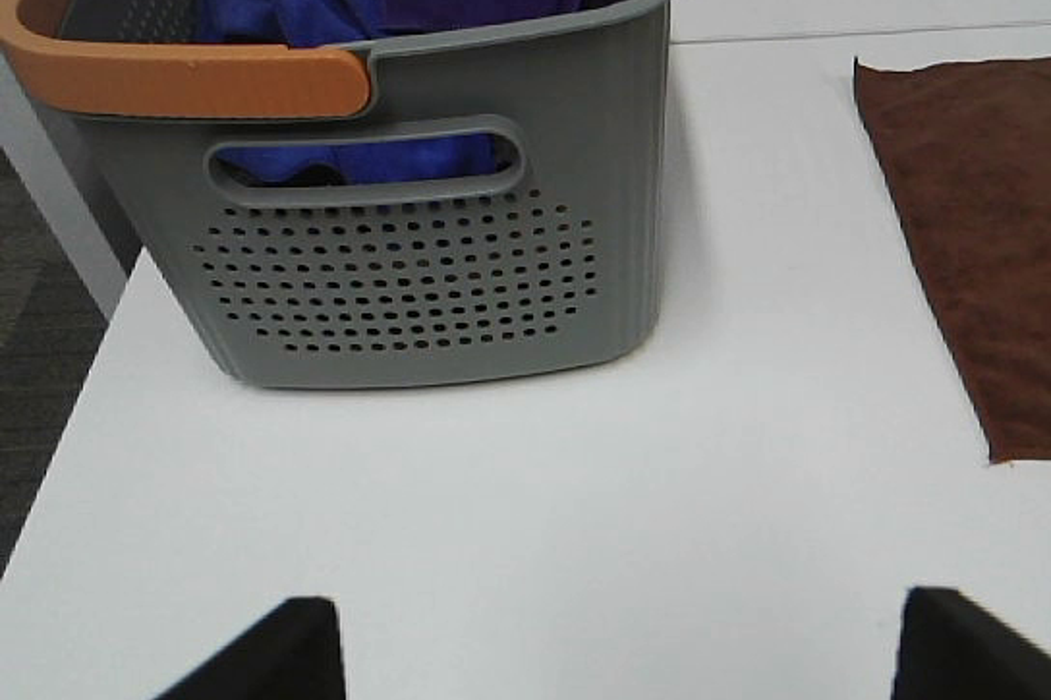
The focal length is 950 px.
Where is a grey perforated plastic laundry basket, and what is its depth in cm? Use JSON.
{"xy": [516, 269], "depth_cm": 41.8}
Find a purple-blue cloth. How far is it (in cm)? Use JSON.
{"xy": [439, 157], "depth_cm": 38.0}
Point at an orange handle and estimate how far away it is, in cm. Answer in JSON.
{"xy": [143, 80], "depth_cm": 32.9}
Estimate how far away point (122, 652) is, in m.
0.40
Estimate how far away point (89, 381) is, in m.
0.50
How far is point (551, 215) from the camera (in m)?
0.40
